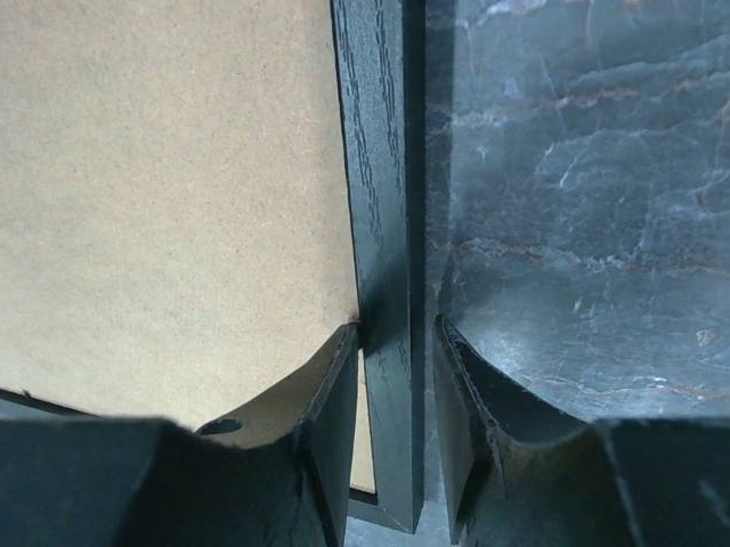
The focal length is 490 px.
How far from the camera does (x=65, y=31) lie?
135mm

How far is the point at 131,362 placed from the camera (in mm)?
213

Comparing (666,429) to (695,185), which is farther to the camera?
(695,185)

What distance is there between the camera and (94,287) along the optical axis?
190 mm

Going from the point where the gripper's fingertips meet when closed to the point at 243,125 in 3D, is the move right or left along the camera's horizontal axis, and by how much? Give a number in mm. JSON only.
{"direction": "left", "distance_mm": 41}

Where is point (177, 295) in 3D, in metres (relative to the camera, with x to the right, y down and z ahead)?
(-0.065, 0.008, 0.177)

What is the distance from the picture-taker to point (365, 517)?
21.6cm

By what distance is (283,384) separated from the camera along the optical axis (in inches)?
3.78

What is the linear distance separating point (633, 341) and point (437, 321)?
0.179 ft

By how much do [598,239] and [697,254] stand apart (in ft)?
0.075

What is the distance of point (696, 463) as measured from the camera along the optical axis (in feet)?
0.099

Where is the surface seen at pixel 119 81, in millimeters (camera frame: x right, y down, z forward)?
(-65, -51, 136)

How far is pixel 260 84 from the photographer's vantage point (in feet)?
0.406

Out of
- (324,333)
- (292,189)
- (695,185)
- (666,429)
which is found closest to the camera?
(666,429)

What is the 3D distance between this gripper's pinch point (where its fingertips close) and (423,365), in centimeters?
2.0

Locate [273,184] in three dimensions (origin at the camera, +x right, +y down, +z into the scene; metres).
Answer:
(-0.025, -0.025, 0.138)

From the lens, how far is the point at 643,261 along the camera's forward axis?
0.387ft

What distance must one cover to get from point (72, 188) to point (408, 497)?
6.35 inches

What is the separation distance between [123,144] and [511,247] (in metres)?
0.114

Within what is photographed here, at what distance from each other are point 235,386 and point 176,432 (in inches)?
6.79

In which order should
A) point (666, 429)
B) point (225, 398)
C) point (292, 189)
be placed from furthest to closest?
point (225, 398) > point (292, 189) > point (666, 429)

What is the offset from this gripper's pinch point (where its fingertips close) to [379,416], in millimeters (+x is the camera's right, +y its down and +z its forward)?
(-4, 33, 23)

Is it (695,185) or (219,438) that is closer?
(219,438)

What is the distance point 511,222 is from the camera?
0.410 ft

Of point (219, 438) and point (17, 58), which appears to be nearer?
point (219, 438)

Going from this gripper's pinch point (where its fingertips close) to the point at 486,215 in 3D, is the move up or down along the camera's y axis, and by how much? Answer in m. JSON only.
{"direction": "up", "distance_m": 0.032}
